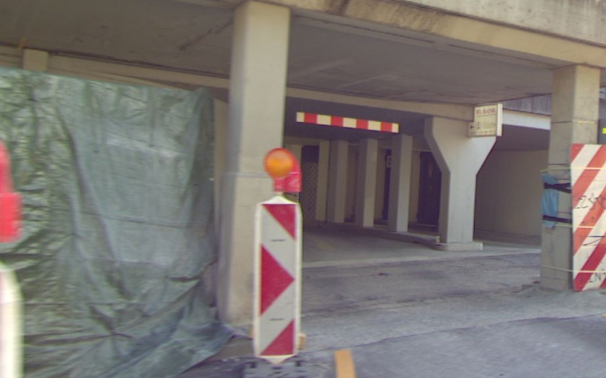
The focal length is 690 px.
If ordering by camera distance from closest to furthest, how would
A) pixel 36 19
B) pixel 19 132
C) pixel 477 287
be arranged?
1. pixel 19 132
2. pixel 36 19
3. pixel 477 287

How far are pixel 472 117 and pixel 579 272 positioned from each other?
5711 millimetres

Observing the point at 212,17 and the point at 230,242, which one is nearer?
the point at 230,242

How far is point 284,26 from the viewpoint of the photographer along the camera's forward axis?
20.0 feet

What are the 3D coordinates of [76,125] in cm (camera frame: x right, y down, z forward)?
(-149, -41, 478)

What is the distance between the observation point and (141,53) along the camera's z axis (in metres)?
9.86

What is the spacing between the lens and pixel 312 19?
261 inches

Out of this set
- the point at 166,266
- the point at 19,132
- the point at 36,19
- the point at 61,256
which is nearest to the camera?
the point at 19,132

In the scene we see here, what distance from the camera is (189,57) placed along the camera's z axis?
990 centimetres

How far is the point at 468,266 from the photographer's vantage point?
1033cm

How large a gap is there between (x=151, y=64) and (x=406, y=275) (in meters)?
4.77

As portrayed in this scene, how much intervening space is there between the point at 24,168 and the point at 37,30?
4992 mm

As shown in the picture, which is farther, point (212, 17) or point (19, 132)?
point (212, 17)

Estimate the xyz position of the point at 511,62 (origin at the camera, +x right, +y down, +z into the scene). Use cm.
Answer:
(269, -157, 861)

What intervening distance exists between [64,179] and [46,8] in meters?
3.71

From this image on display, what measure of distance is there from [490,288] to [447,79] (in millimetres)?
3202

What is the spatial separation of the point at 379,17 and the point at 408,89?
5041 millimetres

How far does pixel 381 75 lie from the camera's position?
10132mm

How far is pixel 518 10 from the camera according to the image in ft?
22.0

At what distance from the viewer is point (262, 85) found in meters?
6.09

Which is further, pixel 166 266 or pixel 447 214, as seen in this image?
pixel 447 214

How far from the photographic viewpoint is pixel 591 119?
45.6 ft

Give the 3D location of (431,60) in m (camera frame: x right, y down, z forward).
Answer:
(1.69, -1.62, 8.90)
